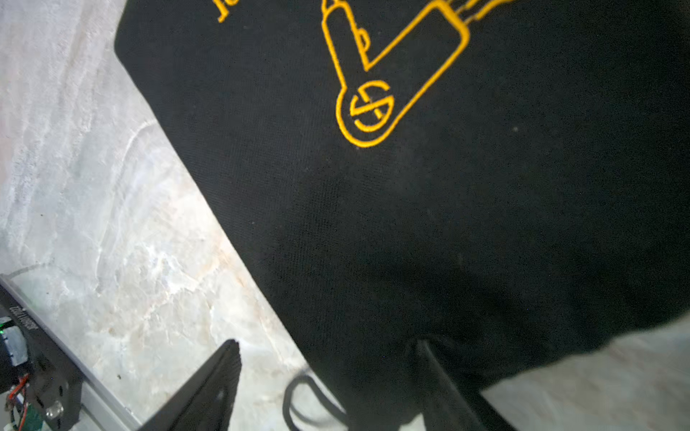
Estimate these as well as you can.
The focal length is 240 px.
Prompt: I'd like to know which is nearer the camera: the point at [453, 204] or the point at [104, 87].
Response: point at [453, 204]

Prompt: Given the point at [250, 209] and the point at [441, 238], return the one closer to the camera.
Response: point at [441, 238]

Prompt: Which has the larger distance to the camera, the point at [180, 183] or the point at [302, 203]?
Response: point at [180, 183]

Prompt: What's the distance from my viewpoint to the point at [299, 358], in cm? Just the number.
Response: 12.5

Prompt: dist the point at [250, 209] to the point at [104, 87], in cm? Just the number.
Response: 15.1

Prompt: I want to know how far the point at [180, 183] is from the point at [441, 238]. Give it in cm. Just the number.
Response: 15.0

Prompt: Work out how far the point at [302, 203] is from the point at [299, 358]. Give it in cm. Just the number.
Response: 7.5

